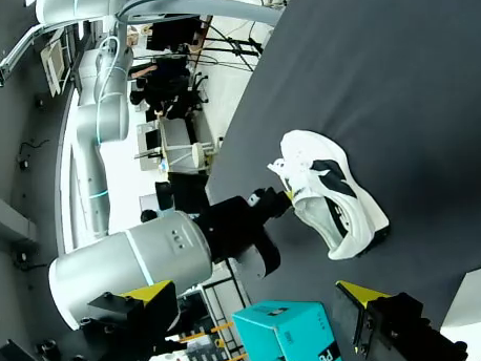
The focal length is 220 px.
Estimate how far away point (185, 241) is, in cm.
22.6
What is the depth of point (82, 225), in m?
2.683
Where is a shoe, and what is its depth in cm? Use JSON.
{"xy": [310, 162], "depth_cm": 40.1}
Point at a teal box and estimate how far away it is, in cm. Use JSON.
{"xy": [286, 335], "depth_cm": 46.9}
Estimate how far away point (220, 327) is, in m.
2.103
